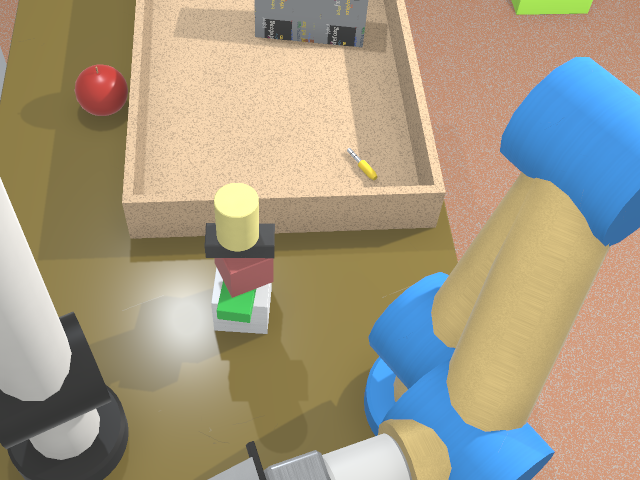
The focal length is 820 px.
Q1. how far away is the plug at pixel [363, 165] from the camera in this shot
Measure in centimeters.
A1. 113.2

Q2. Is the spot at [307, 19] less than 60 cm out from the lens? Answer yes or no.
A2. no

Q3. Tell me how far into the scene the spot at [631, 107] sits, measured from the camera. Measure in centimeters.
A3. 64.9

